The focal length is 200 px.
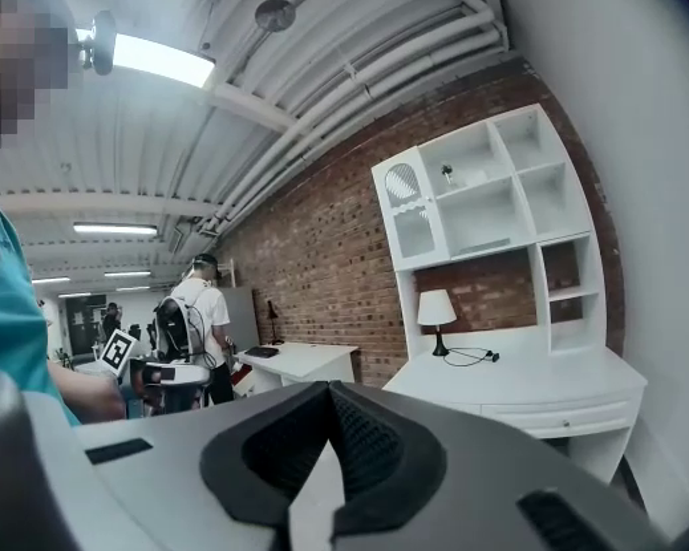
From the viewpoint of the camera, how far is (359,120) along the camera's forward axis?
140.7 cm

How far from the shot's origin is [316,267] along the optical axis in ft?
6.249

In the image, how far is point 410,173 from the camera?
1024mm

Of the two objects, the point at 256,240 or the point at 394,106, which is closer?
the point at 394,106

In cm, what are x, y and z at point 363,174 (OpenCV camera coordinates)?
(16.0, -82.7, 157.0)

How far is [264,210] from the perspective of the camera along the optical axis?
95.89 inches

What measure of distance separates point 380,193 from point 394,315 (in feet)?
2.782

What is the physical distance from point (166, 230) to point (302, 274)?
3.287 m

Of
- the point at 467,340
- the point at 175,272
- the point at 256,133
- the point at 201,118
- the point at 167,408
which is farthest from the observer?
the point at 175,272

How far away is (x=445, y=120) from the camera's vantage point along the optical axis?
1152 mm

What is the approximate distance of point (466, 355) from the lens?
0.953m

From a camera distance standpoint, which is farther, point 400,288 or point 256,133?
point 256,133

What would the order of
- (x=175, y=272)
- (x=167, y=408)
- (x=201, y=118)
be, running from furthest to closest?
(x=175, y=272)
(x=201, y=118)
(x=167, y=408)

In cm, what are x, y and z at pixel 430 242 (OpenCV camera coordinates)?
(43.6, -16.9, 98.2)

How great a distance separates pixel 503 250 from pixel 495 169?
0.499 metres

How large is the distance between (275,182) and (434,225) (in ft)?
5.806

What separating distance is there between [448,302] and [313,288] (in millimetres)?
1246

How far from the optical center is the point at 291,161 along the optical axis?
1821 mm

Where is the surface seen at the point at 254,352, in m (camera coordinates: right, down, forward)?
(-0.880, 0.754, 1.770)

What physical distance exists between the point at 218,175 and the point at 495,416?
3261mm

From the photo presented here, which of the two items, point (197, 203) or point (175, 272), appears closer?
point (197, 203)

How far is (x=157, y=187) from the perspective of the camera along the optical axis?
1942mm

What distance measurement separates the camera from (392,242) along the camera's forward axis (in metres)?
1.104
